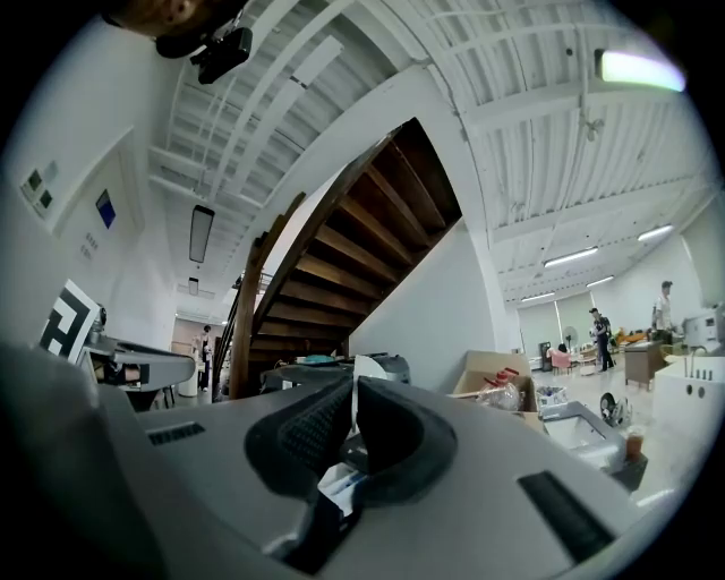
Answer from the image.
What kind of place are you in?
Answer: An indoor workshop or lab
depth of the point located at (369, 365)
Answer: around 0.13 m
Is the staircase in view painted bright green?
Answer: No, it's dark brown
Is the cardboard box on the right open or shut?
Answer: Open
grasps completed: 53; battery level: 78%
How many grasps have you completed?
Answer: I have completed 53 grasps.
